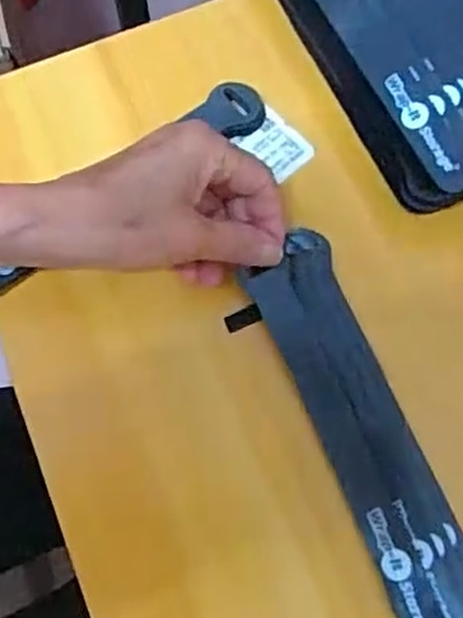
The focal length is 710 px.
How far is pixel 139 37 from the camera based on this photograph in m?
0.395

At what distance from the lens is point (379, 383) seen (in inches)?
13.68

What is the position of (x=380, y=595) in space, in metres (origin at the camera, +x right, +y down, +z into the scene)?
(0.067, 0.127, 0.329)

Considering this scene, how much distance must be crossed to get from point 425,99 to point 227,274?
0.423 feet

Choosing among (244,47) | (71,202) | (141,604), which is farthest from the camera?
(244,47)

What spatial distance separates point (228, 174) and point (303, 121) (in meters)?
0.092

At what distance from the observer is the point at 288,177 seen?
0.376 m

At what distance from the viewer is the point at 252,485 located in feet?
1.144

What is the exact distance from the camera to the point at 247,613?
335 millimetres

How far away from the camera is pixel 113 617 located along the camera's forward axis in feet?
1.093

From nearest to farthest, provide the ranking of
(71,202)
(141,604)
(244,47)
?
1. (71,202)
2. (141,604)
3. (244,47)

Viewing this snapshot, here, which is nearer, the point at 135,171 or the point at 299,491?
the point at 135,171

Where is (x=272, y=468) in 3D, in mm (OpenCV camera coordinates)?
(20, 76, 349)

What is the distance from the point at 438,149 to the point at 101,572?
25.3cm

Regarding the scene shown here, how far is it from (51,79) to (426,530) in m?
0.306

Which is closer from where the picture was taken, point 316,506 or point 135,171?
point 135,171

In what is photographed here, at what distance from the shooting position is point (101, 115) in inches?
16.27

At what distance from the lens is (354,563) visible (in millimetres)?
335

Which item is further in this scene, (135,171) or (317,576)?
(317,576)

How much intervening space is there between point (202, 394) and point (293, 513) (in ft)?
0.229

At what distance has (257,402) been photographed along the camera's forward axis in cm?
35.3

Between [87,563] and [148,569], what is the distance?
0.028m

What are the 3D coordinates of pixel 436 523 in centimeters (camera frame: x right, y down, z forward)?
(9.3, 9.6, 32.9)
